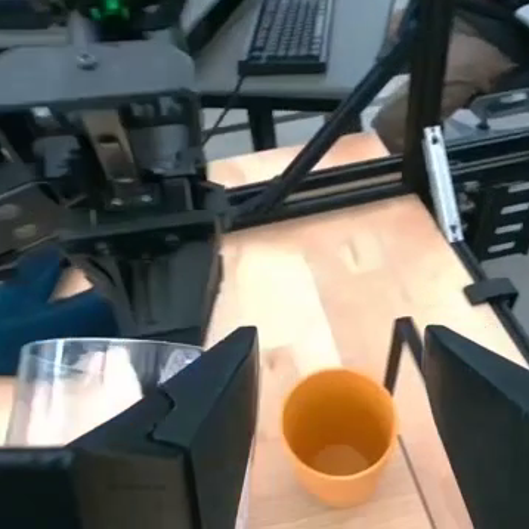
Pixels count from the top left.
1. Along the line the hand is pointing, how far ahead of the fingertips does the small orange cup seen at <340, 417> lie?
21.4 cm
